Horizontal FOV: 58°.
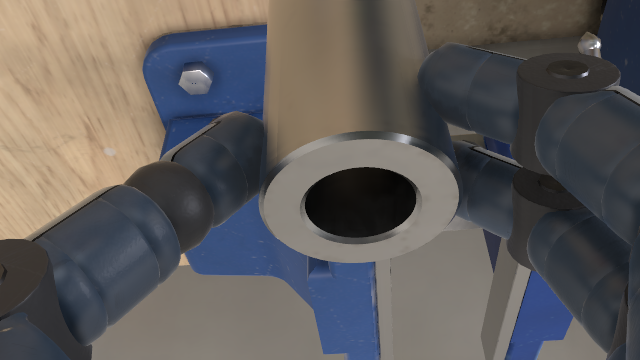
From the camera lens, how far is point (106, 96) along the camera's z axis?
333mm

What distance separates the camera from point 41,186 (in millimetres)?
390

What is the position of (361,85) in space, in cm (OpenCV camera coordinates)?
(0.8, -1.8, 10.7)

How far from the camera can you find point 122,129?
352 millimetres

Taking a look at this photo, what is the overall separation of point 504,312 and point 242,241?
5.44 inches

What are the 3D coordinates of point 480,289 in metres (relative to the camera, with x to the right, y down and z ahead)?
(0.257, 0.175, 0.927)

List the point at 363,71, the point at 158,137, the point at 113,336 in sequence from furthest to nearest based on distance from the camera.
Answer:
the point at 113,336 > the point at 158,137 > the point at 363,71

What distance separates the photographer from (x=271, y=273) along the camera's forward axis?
1.098ft

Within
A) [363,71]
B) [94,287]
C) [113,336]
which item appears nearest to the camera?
[94,287]

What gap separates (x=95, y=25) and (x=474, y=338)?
0.74 m

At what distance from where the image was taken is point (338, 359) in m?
0.87

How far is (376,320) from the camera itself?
0.28 metres

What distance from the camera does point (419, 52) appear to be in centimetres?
12.4

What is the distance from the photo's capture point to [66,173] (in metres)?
0.38

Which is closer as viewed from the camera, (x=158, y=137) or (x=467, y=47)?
(x=467, y=47)

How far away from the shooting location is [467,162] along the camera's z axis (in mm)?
120

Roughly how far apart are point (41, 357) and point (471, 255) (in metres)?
0.95

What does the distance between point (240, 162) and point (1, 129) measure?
0.30 meters

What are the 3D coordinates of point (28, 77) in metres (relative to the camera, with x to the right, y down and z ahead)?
(-0.162, -0.057, 0.323)

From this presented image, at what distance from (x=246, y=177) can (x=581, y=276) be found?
0.06 m

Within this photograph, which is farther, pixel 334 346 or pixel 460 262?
pixel 460 262

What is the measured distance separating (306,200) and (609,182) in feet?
0.19

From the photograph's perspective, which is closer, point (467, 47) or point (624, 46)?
point (467, 47)
